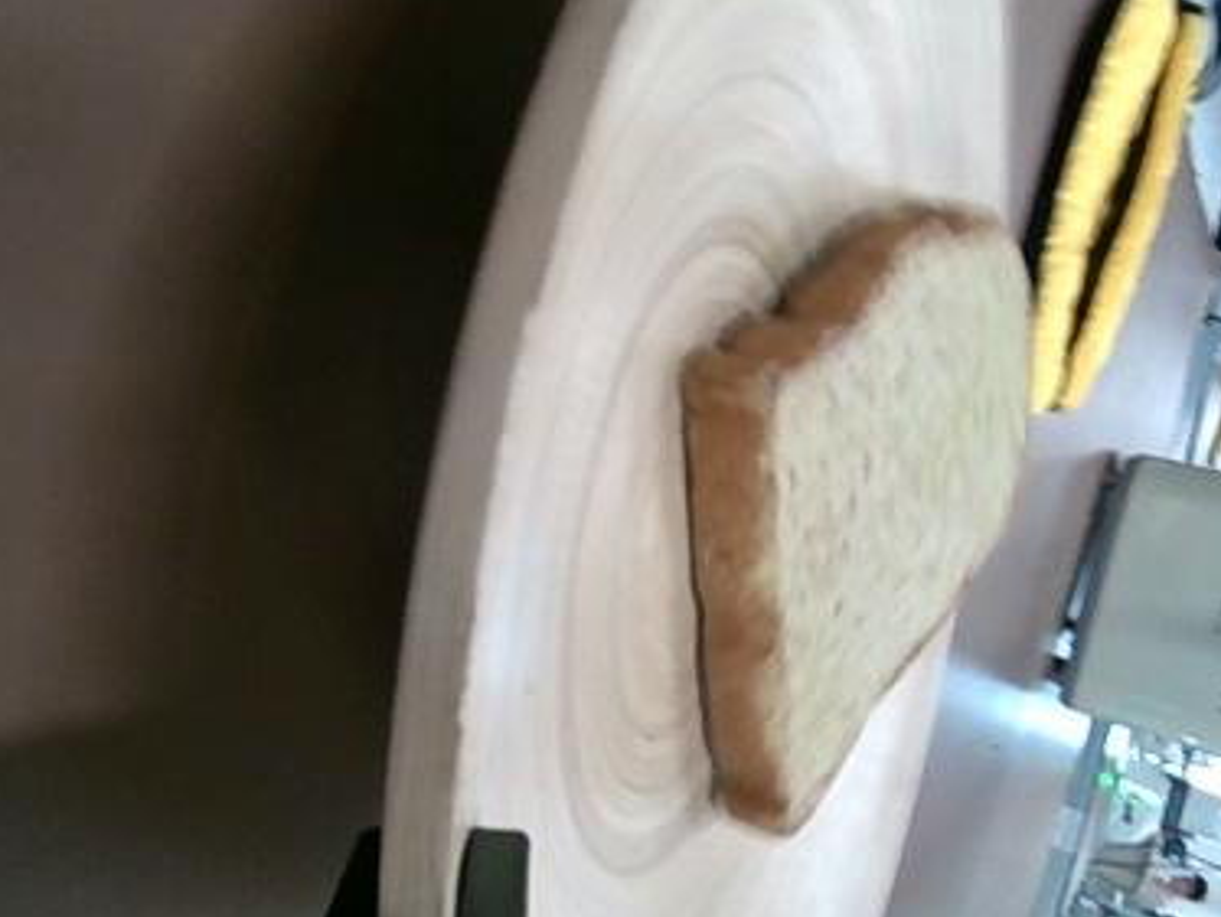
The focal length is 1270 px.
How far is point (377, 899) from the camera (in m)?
0.14
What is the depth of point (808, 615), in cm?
25.2
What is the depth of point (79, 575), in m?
0.15
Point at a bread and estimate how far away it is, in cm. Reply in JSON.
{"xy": [853, 419], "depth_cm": 24.7}
